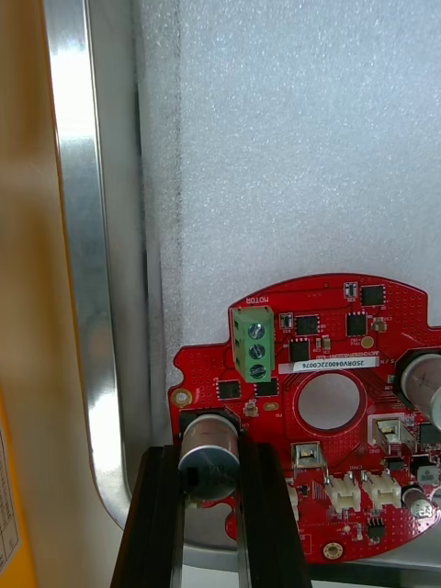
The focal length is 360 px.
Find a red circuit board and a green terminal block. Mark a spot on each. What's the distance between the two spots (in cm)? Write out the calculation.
Red circuit board: pixel (404, 315), depth ≈ 11.0 cm
Green terminal block: pixel (253, 333), depth ≈ 10.1 cm
Difference in the image plane ≈ 4.8 cm
Depth difference = 11.0 − 10.1 = 0.9 cm
Straight-line distance = √(difference in the image plane² + depth difference²) = √(4.8² + 0.9²) = 4.9 cm
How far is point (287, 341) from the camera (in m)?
0.109
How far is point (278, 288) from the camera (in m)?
0.110
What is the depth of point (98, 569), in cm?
17.2
